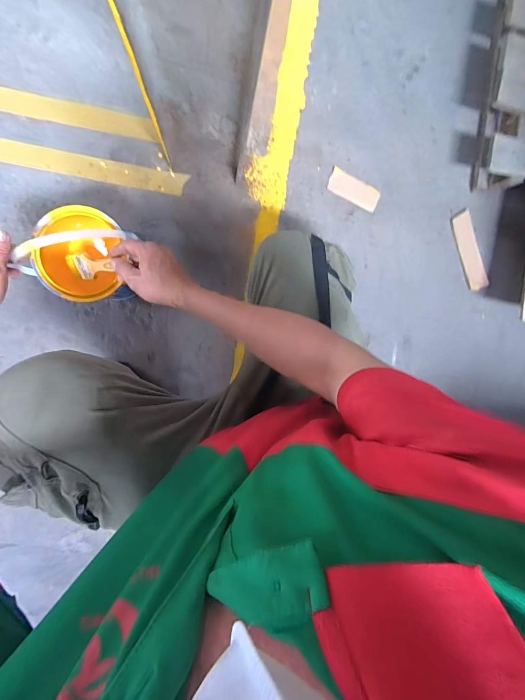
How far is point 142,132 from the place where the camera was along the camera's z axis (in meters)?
0.68

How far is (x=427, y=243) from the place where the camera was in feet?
2.67

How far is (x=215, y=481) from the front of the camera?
0.31 metres

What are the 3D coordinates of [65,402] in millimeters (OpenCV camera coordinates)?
(-197, 50, 332)

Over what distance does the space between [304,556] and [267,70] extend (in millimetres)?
919

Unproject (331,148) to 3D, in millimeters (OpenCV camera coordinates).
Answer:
(168, -492, 753)

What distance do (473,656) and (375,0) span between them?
110.1 cm

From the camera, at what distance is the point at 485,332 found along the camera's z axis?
90.0 centimetres

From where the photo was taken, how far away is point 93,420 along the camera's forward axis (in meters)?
0.35

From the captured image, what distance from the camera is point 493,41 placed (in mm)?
741

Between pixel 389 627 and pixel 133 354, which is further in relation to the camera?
pixel 133 354

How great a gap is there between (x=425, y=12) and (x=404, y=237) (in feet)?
1.72

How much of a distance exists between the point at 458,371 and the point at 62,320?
1019 mm

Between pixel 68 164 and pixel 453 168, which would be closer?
pixel 68 164

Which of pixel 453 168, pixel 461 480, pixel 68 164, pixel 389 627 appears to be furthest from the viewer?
pixel 453 168

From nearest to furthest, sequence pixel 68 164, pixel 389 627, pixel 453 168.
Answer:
pixel 389 627 < pixel 68 164 < pixel 453 168

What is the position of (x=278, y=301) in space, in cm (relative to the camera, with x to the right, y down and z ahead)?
(2.6, -8.2, 53.1)

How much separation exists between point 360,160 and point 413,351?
0.51 m

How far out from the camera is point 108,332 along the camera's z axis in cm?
75.1

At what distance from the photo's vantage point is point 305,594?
0.519 ft

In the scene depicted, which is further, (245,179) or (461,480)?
(245,179)

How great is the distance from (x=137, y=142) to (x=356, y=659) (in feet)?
2.82

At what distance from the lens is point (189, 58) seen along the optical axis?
39.3 cm
